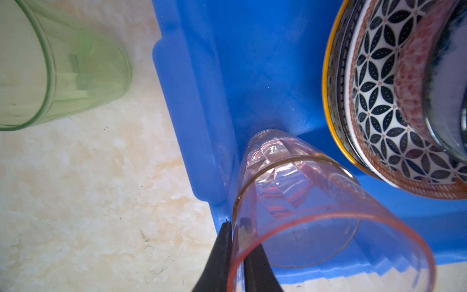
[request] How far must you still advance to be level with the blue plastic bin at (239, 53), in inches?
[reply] 4.8 in.
